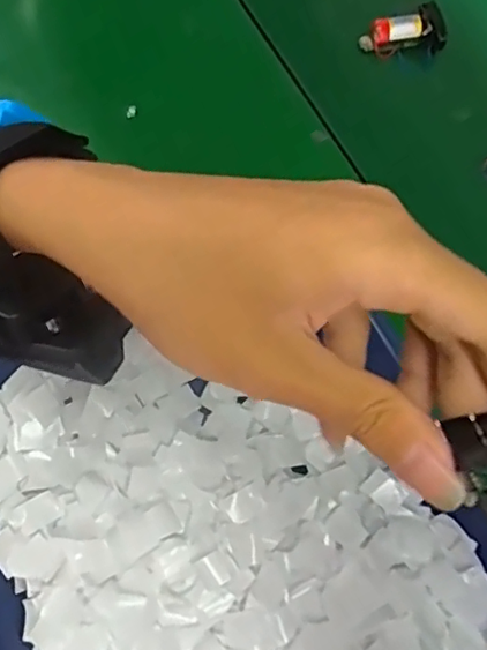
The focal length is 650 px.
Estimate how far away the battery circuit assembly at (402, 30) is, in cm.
43.7
